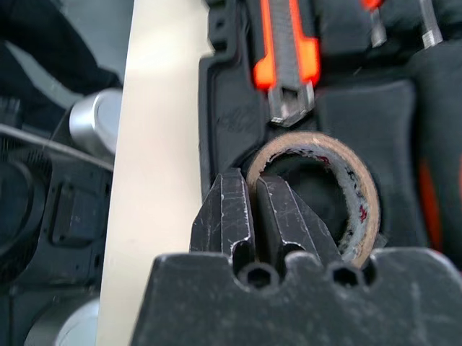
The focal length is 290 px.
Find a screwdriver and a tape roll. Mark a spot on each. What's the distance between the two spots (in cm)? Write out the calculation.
Screwdriver: pixel (287, 72), depth ≈ 12.5 cm
Tape roll: pixel (315, 145), depth ≈ 9.7 cm
Offset across the image ≈ 3.5 cm
Depth offset = 12.5 - 9.7 = 2.8 cm
Straight-line distance = sqrt(offset across the image^2 + depth offset^2) = sqrt(3.5^2 + 2.8^2) = 4.5 cm
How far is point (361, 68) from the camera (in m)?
0.123
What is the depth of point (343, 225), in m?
0.103
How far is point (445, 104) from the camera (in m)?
0.099
